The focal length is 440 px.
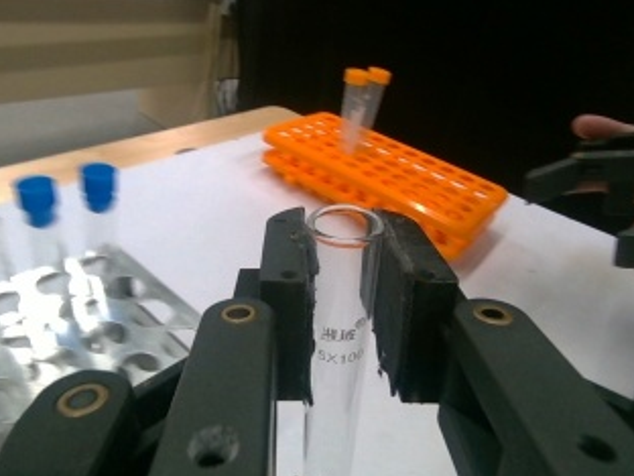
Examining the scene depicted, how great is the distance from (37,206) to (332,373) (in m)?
0.154

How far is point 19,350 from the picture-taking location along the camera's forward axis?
172 mm

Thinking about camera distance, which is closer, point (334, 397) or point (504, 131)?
point (334, 397)

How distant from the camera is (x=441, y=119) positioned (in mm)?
1224

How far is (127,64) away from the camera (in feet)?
5.171

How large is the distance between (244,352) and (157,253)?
31.4 centimetres

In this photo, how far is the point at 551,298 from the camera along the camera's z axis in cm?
40.6

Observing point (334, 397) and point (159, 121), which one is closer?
point (334, 397)

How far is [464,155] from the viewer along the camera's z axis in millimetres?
1207

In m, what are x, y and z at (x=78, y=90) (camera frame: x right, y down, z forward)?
(-0.836, -0.516, 1.494)

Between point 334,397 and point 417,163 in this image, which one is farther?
point 417,163

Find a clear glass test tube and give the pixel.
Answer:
(336, 310)

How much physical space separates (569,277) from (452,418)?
0.420 meters

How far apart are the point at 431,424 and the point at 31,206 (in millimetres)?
248

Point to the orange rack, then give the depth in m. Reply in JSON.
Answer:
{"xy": [391, 169], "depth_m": 0.452}

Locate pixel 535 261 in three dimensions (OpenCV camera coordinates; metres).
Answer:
(0.218, 0.024, 0.452)

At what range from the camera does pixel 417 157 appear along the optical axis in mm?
491

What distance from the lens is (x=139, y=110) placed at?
2184 mm

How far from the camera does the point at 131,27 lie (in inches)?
59.75
